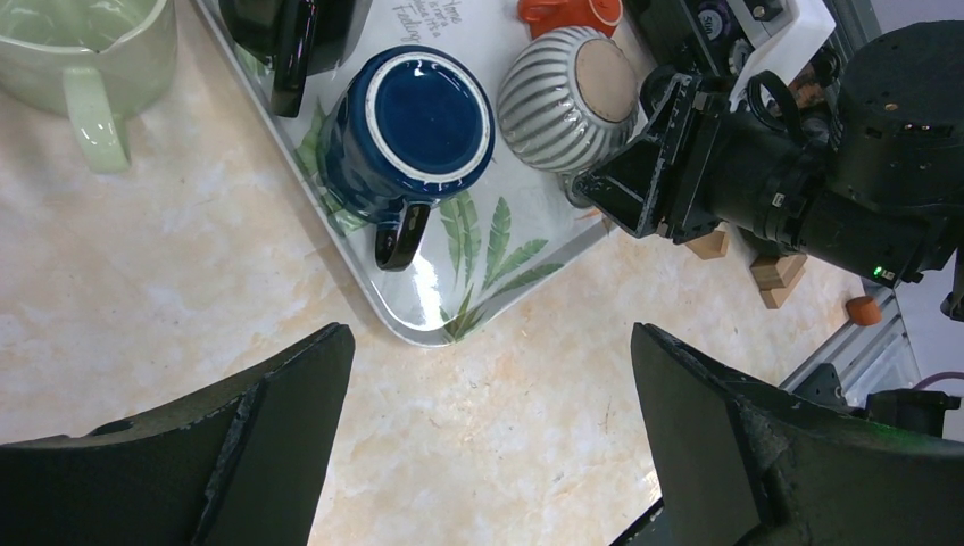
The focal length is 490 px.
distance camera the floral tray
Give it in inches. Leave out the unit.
14.9
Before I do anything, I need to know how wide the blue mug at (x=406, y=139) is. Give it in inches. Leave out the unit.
3.0
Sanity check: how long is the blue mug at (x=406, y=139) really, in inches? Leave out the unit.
4.4
